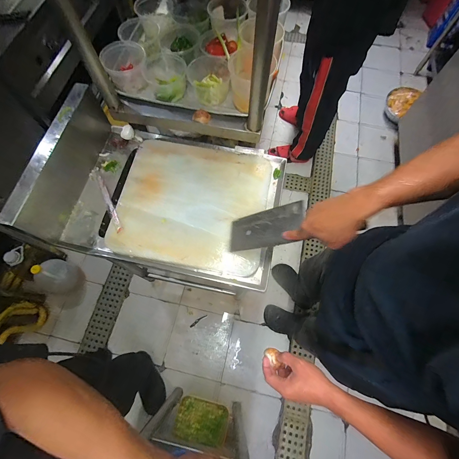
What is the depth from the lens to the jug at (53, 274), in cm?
122.9
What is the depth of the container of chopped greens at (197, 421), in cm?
96.6
